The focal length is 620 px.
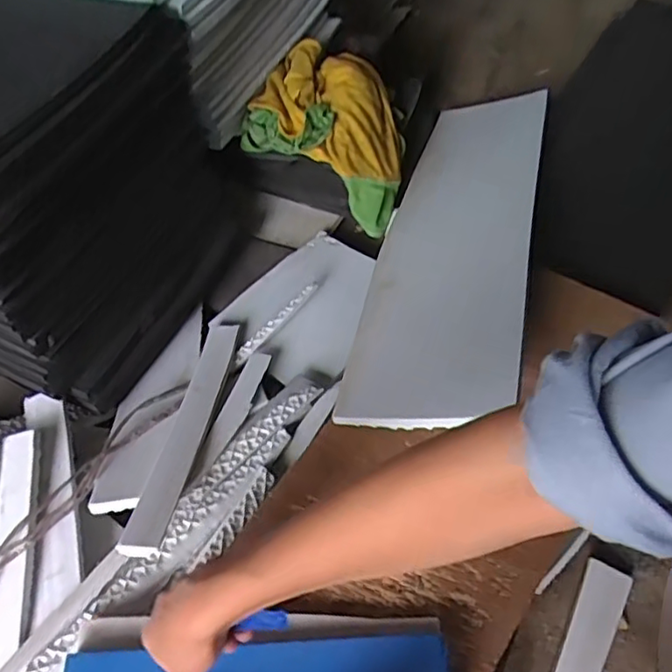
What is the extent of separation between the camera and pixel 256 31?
72.7cm

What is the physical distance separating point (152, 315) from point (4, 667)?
360mm

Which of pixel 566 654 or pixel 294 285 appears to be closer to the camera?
pixel 566 654

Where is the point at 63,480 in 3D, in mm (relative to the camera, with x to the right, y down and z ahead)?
(-259, 138, 583)

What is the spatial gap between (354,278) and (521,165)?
0.265 metres

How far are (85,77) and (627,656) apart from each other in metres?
0.682

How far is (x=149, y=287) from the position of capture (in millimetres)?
696

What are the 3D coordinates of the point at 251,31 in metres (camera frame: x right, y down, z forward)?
(-0.100, -0.359, 0.718)

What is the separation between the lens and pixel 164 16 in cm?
60.6

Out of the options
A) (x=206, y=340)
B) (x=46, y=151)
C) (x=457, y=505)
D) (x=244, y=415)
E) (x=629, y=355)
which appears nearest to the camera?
(x=629, y=355)

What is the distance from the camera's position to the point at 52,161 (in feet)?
1.819

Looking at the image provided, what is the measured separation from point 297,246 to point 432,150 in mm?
223

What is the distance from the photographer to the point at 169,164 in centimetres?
69.7

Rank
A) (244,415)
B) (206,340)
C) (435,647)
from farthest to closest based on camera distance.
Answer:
(206,340) → (244,415) → (435,647)

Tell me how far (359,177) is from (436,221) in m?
0.109

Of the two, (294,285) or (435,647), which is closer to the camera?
(435,647)

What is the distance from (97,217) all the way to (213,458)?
27.5 cm

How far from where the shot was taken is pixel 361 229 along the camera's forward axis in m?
0.802

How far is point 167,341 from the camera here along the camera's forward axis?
2.364 feet

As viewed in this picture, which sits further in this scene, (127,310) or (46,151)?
(127,310)

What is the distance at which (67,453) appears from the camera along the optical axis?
0.596 m

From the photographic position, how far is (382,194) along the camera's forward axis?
76.9cm

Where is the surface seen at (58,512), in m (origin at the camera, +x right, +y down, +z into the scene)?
(-0.257, 0.163, 0.567)
